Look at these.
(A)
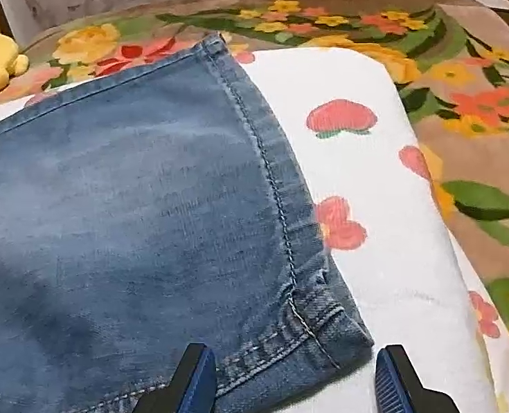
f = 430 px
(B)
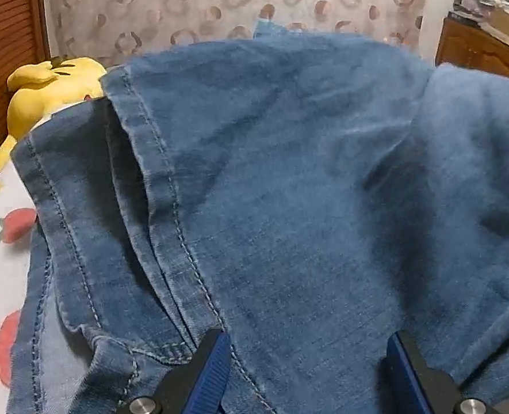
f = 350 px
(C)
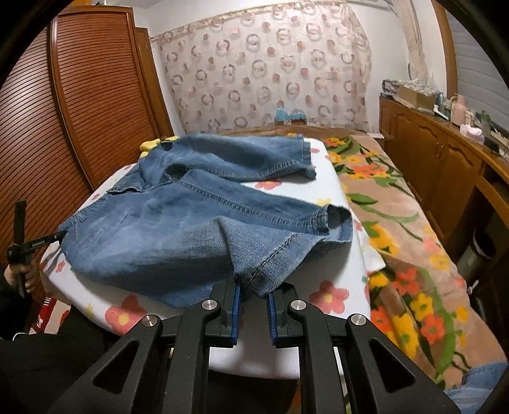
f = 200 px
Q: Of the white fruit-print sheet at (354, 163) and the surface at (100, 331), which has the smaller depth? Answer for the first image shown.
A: the surface at (100, 331)
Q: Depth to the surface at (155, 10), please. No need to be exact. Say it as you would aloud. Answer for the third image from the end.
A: one thousand two hundred twenty-eight millimetres
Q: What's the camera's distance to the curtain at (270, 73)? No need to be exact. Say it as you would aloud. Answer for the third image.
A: one thousand six hundred forty-five millimetres
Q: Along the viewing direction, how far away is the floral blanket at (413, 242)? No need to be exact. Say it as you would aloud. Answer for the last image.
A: five hundred five millimetres
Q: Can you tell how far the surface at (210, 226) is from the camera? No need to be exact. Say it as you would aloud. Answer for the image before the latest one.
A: one hundred thirty millimetres
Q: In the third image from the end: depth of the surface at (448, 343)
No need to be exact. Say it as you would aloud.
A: one hundred thirty-three millimetres
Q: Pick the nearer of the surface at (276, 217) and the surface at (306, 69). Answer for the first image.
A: the surface at (276, 217)
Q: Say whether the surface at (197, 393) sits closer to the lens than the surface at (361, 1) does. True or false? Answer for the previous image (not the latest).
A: true
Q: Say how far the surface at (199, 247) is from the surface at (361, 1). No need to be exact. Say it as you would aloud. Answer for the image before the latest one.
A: two thousand one hundred eight millimetres
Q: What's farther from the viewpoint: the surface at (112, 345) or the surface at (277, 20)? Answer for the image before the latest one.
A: the surface at (277, 20)
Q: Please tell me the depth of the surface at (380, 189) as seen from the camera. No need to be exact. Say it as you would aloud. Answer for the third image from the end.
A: one hundred eighty-five millimetres
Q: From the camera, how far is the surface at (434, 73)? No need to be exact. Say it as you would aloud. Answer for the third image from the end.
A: eight hundred fifteen millimetres
